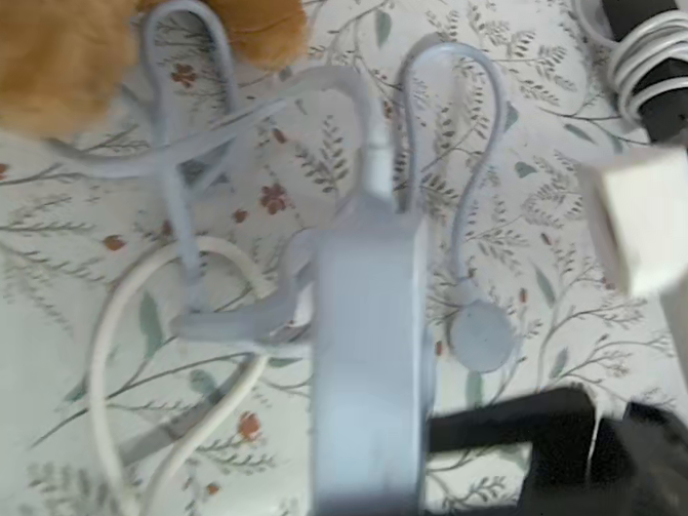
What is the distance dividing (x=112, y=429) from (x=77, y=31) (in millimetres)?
160

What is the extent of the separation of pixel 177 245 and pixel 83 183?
52 mm

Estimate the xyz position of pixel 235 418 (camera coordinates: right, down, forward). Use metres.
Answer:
(-0.052, 0.066, 0.338)

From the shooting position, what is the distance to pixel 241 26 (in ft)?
1.161

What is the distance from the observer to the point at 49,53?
0.232m

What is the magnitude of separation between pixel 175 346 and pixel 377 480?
173 millimetres

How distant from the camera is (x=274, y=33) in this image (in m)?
0.356

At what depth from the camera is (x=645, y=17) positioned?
1.827ft

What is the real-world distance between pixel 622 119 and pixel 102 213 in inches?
16.53

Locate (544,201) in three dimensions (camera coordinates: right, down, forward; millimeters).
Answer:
(137, -40, 484)

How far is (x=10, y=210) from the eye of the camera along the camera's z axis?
0.301 meters

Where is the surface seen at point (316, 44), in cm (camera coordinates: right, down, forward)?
(-1.9, -12.4, 40.8)

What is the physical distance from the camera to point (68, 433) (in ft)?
0.982

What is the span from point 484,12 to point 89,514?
1.294 ft

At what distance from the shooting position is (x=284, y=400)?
0.351m

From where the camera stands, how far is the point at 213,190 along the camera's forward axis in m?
0.353

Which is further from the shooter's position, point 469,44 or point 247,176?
point 469,44

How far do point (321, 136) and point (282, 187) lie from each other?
0.138ft

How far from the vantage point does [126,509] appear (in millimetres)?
305
